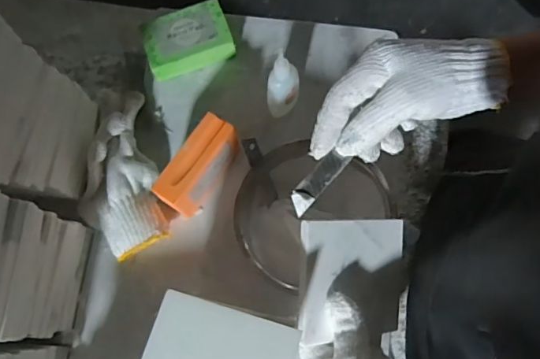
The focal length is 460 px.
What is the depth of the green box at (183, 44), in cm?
50.7
